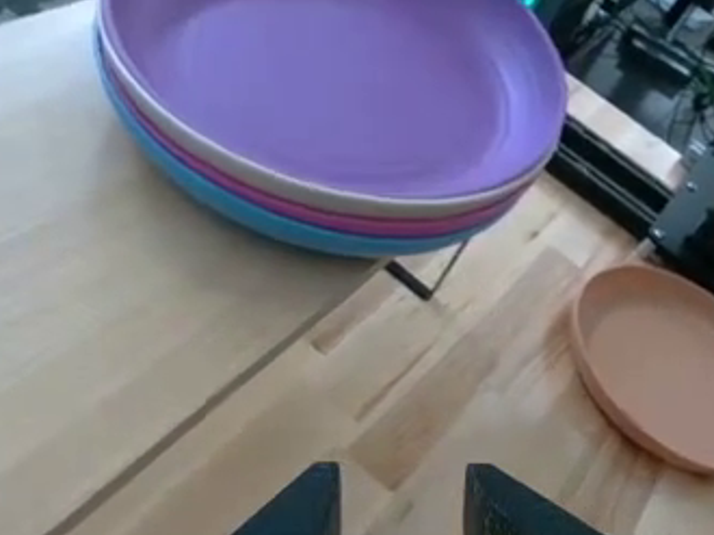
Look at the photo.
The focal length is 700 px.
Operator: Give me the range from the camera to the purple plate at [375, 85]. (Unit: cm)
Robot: 31.7 cm.
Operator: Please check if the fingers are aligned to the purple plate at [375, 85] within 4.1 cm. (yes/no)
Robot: No.
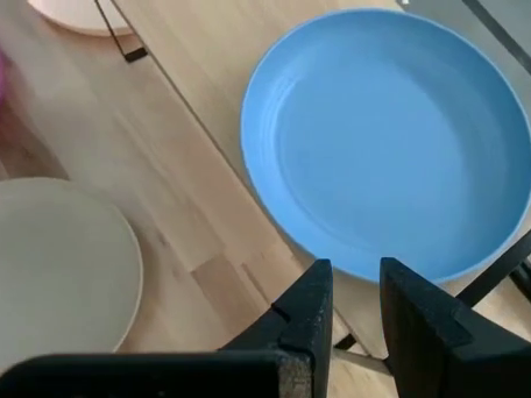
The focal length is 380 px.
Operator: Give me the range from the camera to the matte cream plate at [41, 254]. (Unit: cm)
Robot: 35.3 cm.
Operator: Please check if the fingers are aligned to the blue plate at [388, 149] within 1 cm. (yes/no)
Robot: No.
